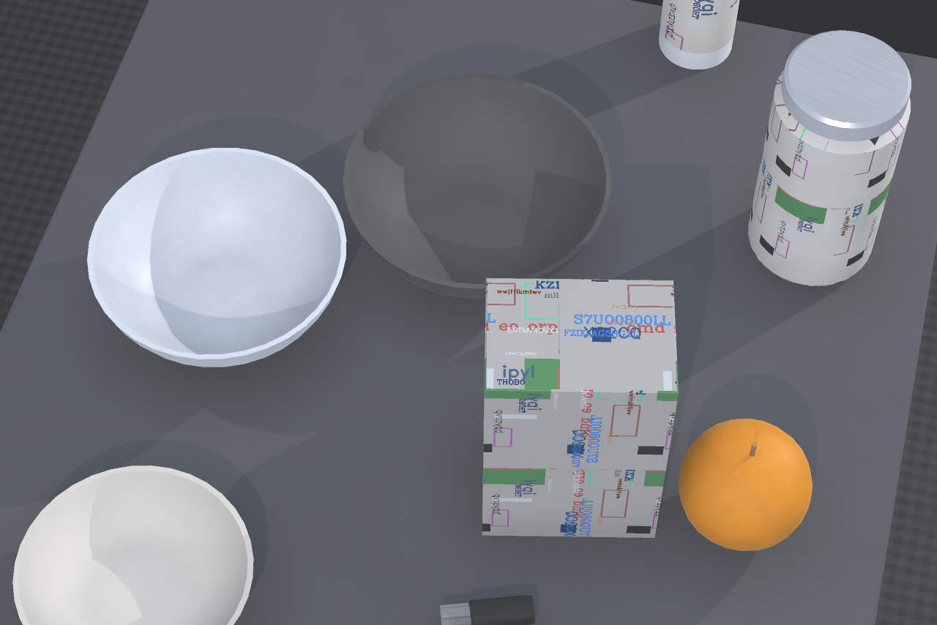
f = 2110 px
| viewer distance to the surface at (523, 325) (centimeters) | 101 |
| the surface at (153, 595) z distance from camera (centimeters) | 109 |
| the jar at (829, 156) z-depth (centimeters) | 110 |
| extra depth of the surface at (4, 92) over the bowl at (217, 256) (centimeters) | 110 |
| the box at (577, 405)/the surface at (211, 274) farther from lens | surface at (211, 274) |
